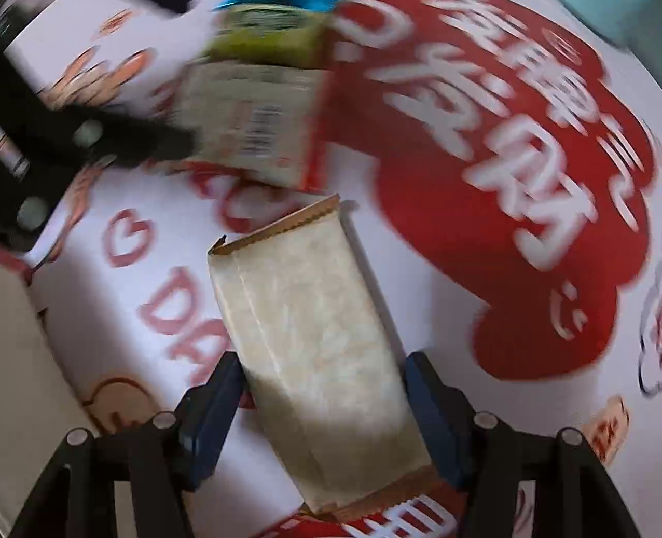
(1) Estimate the distance that separates pixel x=326, y=59 and the long beige packet @ x=317, y=348. Report lengths in cm.
Solution: 14.8 cm.
(2) Is the long beige packet @ x=317, y=348 out past 7.1 cm from the camera?
Solution: Yep.
(3) Find the distance between pixel x=364, y=263 and the camera. Report lengths in cm.
Solution: 12.9 cm.
(4) distance from pixel x=344, y=338 to pixel x=388, y=230 in cm?
Solution: 4.9 cm.
